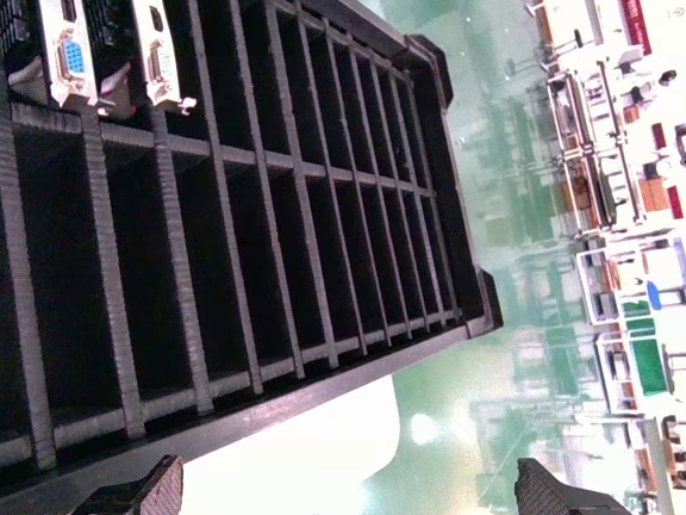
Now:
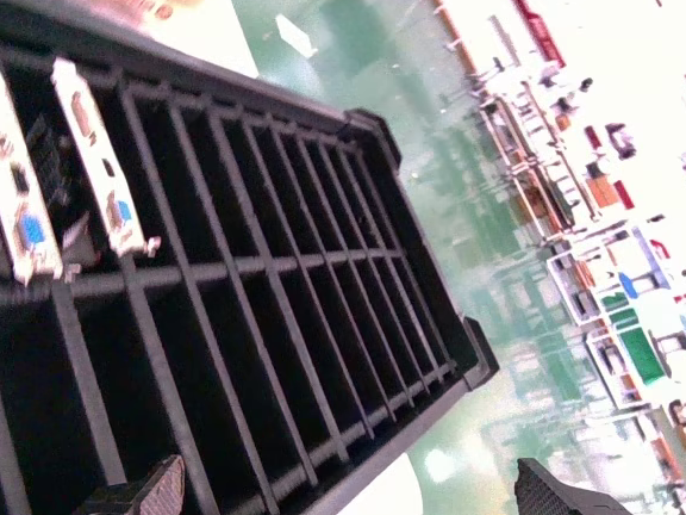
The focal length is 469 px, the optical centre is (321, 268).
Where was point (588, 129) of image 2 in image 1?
[657, 126]
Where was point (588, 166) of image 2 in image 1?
[646, 165]
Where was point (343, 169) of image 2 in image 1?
[391, 96]
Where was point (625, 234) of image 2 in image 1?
[666, 243]
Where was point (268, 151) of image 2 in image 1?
[318, 56]
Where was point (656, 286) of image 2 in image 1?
[683, 302]
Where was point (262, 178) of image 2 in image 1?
[307, 81]
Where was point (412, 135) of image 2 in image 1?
[469, 98]
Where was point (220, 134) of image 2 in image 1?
[274, 25]
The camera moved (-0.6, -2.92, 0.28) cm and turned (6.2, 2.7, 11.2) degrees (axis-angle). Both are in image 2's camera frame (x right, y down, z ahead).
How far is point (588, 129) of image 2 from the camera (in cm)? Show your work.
In image 1: (657, 126)
Lens distortion: small
Without the rotation = (657, 126) rotated by (-6.2, -2.7, -11.2) degrees = (588, 127)
Disparity in y = 127 - 129 = -2 px, too small to triangulate
Estimated depth ≈ 543.8 cm
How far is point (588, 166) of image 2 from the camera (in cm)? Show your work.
In image 1: (646, 165)
Lens distortion: small
Without the rotation = (646, 165) rotated by (-6.2, -2.7, -11.2) degrees = (588, 164)
Disparity in y = 164 - 166 = -2 px, too small to triangulate
Estimated depth ≈ 540.4 cm
